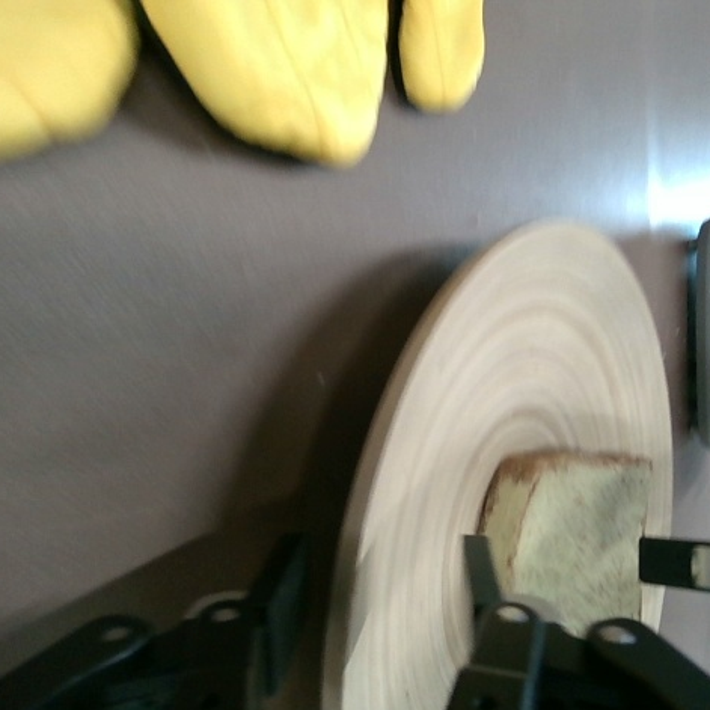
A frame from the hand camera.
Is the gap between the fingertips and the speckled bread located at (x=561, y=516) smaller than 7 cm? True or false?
false
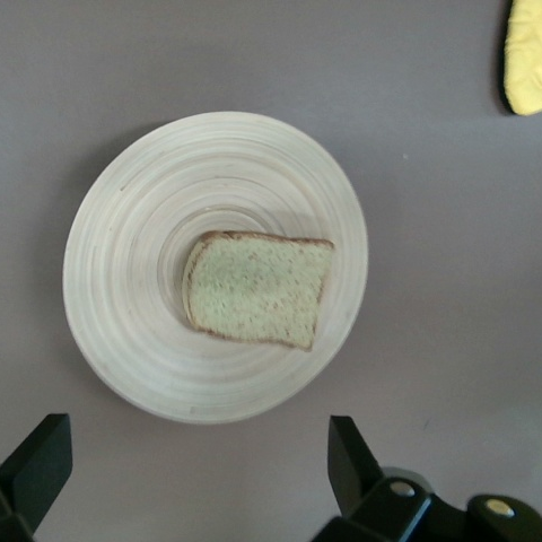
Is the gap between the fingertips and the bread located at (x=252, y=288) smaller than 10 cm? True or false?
false
